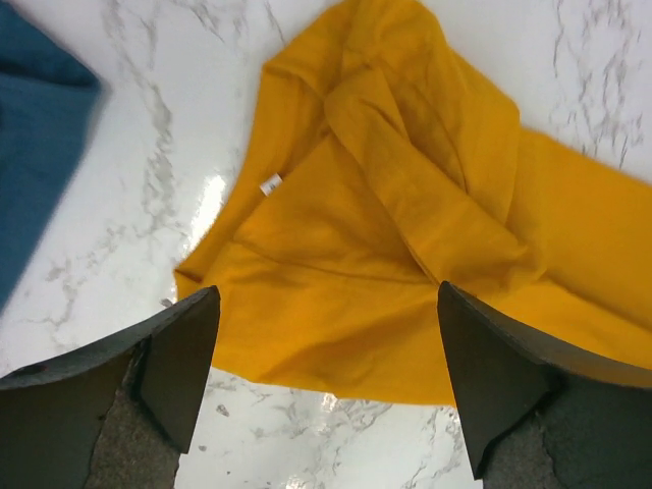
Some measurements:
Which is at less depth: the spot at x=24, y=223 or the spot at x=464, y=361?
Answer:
The spot at x=464, y=361
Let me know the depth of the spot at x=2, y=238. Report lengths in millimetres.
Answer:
239 mm
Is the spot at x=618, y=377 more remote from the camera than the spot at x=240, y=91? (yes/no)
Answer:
No
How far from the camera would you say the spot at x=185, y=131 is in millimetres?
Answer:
242 mm
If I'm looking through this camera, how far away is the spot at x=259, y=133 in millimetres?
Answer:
237 mm
